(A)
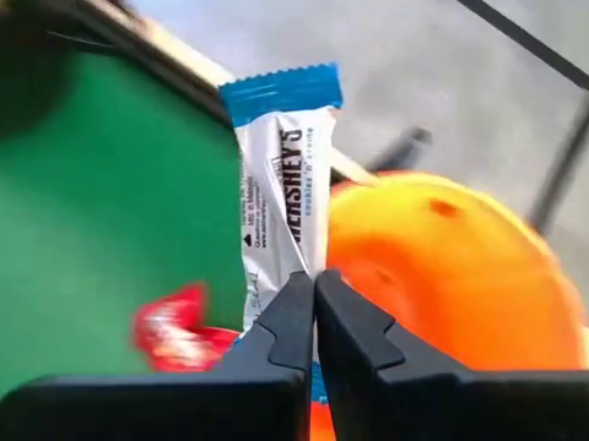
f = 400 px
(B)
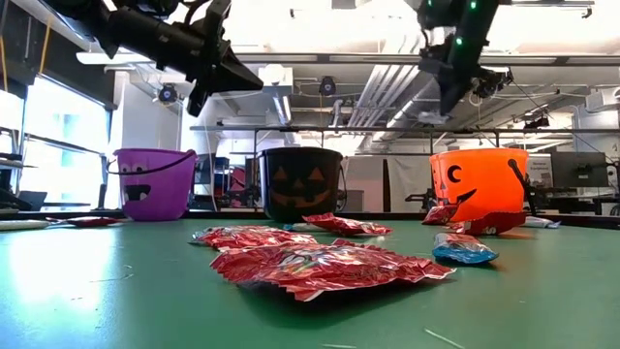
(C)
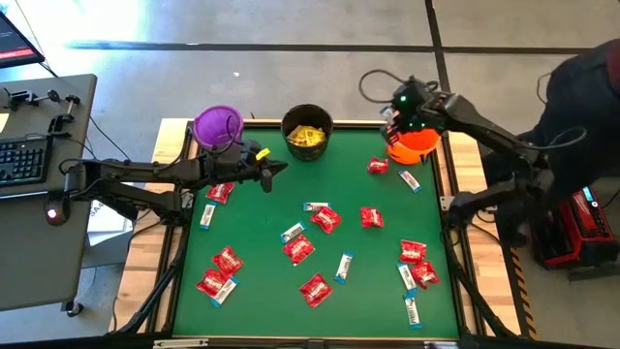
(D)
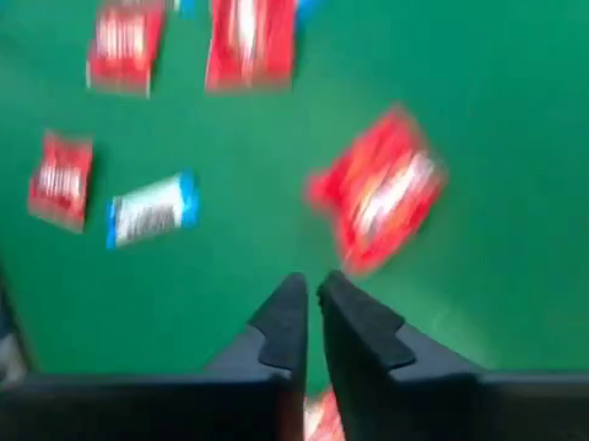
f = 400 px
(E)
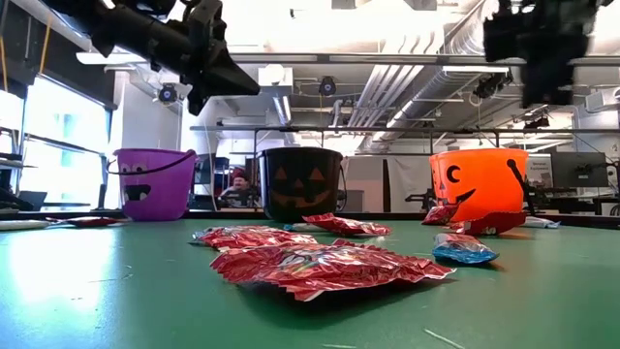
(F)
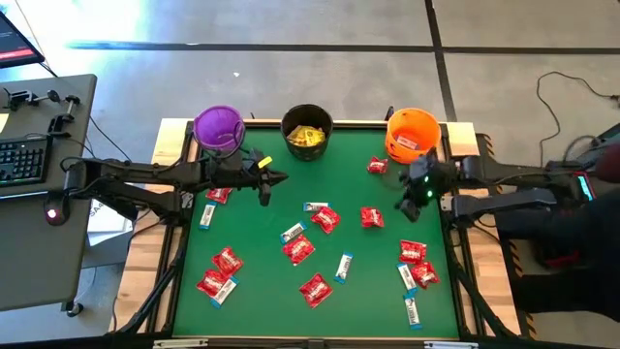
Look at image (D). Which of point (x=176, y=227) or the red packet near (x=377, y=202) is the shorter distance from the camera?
That would be the red packet near (x=377, y=202).
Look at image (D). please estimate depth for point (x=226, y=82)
Depth: 0.301 m.
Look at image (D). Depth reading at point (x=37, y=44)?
Somewhere near 0.395 m.
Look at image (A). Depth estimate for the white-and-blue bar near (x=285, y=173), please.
The camera is 0.111 m from the white-and-blue bar near (x=285, y=173).
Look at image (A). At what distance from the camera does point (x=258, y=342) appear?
0.067 m from the camera.
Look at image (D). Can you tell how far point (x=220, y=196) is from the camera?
Roughly 0.300 m from the viewpoint.
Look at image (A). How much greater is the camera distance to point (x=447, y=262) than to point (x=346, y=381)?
Something like 0.208 m.
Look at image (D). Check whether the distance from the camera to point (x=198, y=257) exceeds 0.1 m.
yes
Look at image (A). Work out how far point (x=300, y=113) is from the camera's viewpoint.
The depth is 0.110 m.
